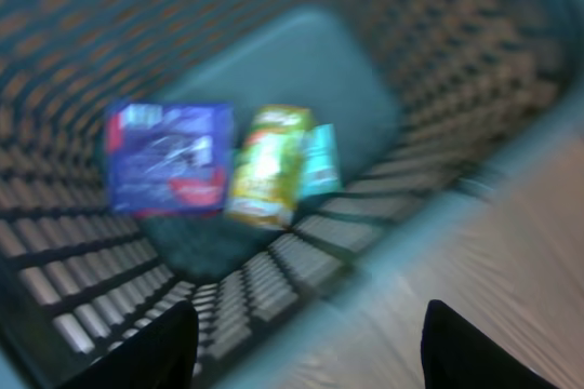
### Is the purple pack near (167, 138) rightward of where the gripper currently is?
no

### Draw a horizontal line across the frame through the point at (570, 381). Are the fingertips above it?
yes

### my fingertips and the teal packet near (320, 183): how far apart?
33.2 cm

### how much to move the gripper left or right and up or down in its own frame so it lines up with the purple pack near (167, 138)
14.5 cm left, then 3.7 cm down

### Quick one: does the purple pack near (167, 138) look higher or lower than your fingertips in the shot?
higher

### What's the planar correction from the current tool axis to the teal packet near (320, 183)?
2.0 cm right, then 10.1 cm down

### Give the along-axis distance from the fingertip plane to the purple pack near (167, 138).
28.7 cm

